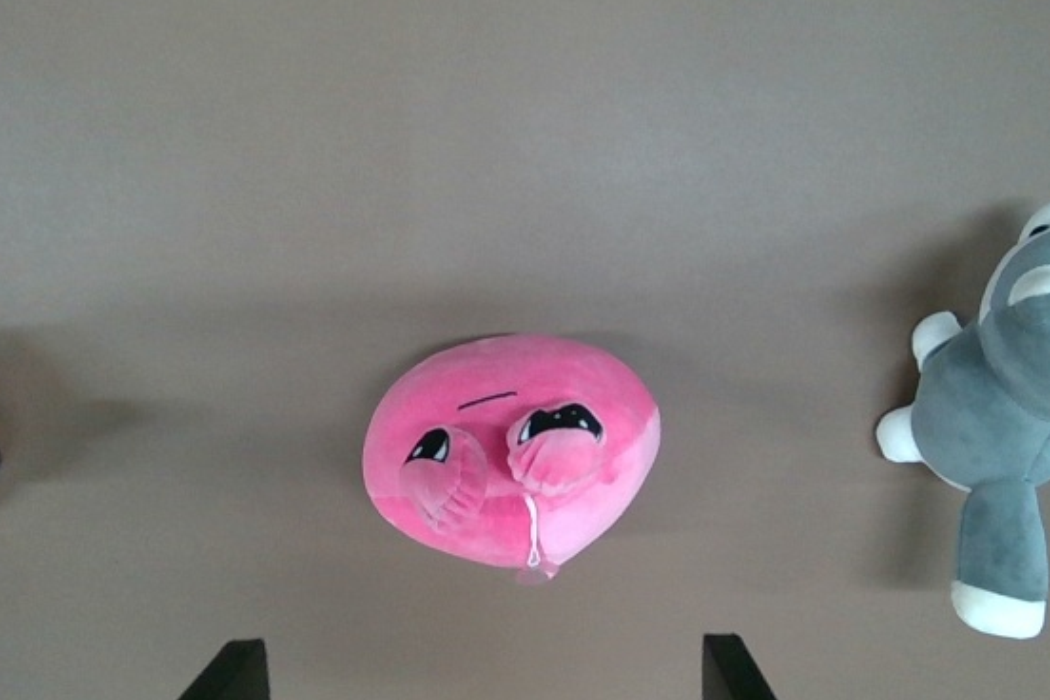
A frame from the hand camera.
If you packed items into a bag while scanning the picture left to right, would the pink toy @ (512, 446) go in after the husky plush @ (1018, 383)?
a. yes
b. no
b
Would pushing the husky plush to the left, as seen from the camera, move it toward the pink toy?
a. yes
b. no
a
